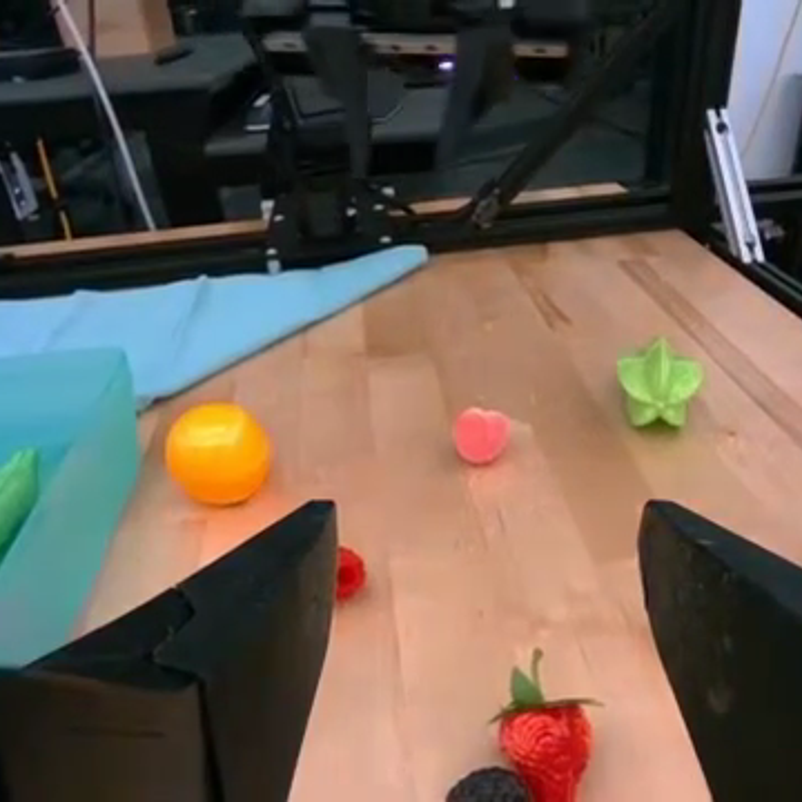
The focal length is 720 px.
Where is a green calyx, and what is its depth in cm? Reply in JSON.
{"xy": [526, 698], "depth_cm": 25.1}
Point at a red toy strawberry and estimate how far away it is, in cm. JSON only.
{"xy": [546, 736], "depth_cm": 24.1}
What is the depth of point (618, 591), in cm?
32.7
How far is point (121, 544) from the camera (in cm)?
37.4
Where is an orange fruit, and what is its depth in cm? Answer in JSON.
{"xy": [214, 448], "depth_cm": 37.6}
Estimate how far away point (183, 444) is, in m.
0.38
